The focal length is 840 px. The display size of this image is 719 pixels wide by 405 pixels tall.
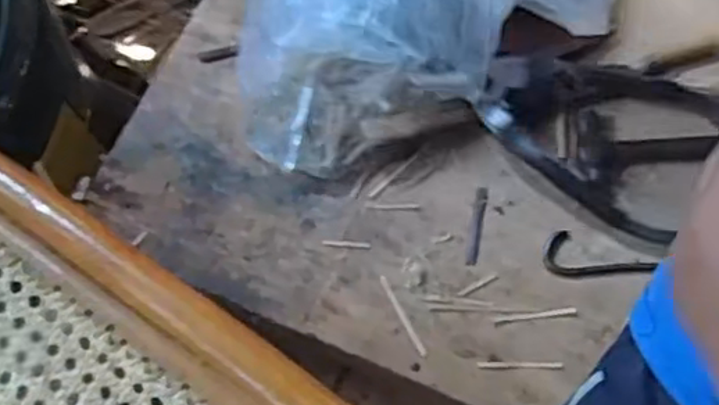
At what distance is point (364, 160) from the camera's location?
0.550 metres

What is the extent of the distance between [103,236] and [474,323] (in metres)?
0.220

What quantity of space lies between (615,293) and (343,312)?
6.67 inches

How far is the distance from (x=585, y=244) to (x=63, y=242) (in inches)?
12.07

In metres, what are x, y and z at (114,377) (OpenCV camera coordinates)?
(-0.125, 0.090, 0.444)

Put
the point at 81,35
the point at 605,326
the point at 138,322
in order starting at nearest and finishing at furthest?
the point at 138,322, the point at 605,326, the point at 81,35

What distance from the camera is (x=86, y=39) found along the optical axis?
0.936 meters

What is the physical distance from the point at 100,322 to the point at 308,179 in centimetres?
15.9

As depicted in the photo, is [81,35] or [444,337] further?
[81,35]

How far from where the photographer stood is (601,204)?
1.692ft

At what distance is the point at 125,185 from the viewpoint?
55.6 centimetres

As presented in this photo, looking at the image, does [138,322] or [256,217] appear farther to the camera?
[256,217]

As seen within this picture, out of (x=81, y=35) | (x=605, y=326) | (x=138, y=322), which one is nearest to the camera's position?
(x=138, y=322)

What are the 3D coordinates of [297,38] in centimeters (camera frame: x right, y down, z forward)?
(-3.7, -10.0, 51.1)

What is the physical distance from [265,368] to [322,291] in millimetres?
104

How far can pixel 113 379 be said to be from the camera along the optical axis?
17.48 inches

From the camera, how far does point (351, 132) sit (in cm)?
53.5

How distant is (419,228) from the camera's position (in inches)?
21.04

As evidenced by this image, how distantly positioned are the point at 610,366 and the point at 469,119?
0.589 ft

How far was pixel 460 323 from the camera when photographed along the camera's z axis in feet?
1.682

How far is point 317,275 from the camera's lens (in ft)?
1.731

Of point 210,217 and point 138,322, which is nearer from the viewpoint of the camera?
point 138,322

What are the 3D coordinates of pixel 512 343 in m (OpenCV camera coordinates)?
(0.093, 0.086, 0.508)
